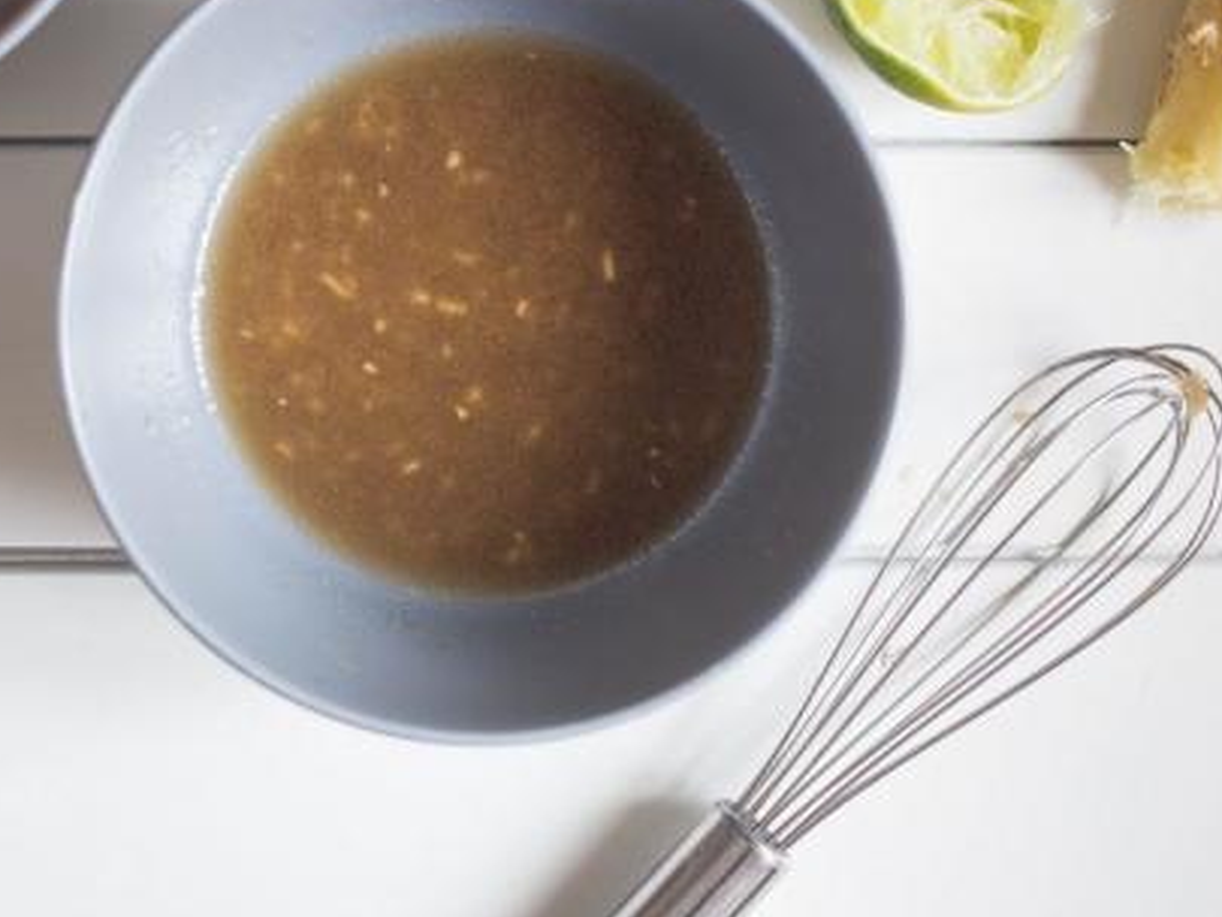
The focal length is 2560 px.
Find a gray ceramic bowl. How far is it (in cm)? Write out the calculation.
Pixel: (260, 541)
Endpoints: (188, 625), (767, 10)
Apparent size = sqrt((767 - 188)^2 + (625 - 10)^2) = 845 px
Physical size: about 15.6 cm
Distance from the camera = focal length * physical size / apparent size = 2560 * 15.6 / 845 = 47.3 cm
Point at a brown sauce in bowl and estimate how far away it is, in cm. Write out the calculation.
Pixel: (487, 312)
Endpoints: (215, 245), (764, 372)
Apparent size = sqrt((764 - 215)^2 + (372 - 245)^2) = 563 px
Physical size: about 10.7 cm
Distance from the camera = focal length * physical size / apparent size = 2560 * 10.7 / 563 = 48.7 cm
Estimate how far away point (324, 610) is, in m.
0.478
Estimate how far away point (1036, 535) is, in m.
0.504
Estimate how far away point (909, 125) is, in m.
0.499
